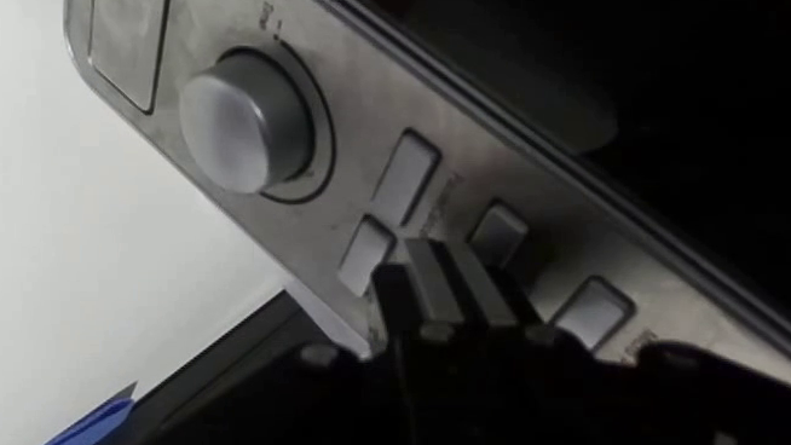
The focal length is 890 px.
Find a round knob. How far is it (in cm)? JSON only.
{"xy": [243, 122], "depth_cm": 19.5}
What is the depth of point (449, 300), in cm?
14.5
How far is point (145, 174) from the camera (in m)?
0.383
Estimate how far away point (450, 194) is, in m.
0.174
